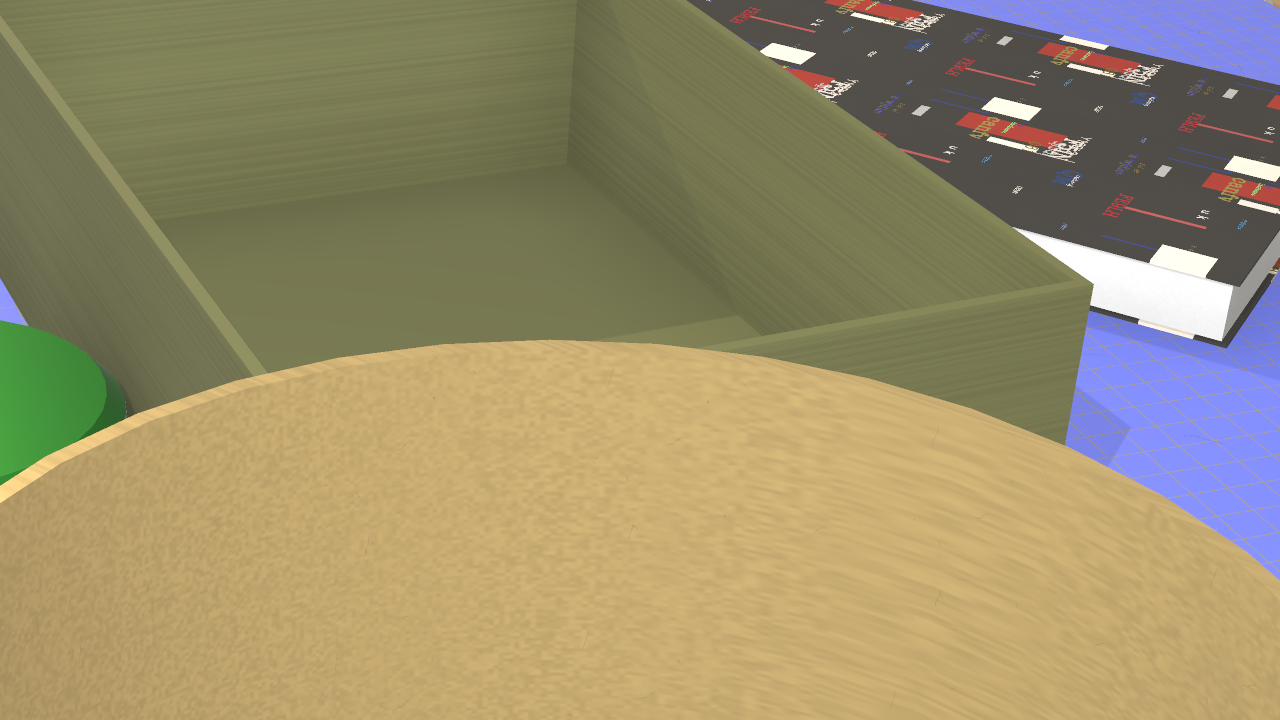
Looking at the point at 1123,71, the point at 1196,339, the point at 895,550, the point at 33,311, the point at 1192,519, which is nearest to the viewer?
the point at 1192,519

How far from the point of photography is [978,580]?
1.243 ft

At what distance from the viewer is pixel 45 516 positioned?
339mm

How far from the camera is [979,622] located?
0.382 meters

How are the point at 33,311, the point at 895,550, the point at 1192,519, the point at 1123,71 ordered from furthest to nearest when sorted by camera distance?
the point at 1123,71 → the point at 33,311 → the point at 895,550 → the point at 1192,519

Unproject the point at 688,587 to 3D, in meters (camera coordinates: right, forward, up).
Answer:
(0.008, 0.401, -0.038)

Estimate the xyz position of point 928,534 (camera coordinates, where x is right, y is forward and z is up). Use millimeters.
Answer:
(46, 382, -28)

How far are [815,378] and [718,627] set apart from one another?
0.051 m

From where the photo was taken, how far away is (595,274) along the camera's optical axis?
2.171ft

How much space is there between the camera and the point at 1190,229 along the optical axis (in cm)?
67.7

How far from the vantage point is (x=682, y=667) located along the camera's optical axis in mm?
408

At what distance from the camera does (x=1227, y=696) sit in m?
0.344

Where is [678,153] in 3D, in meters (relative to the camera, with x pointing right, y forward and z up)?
(0.011, 0.662, 0.058)

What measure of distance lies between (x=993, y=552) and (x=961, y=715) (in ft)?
0.104

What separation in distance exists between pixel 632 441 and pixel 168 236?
1.010 ft

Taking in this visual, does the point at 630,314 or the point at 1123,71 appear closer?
the point at 630,314

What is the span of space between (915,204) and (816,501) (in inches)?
7.27

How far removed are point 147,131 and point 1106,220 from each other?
0.272m

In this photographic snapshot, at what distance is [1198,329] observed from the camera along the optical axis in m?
0.659

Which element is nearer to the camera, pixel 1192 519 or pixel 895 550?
pixel 1192 519

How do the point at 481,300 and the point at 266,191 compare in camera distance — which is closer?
the point at 481,300

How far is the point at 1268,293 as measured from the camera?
69.0cm

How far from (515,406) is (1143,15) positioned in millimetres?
576
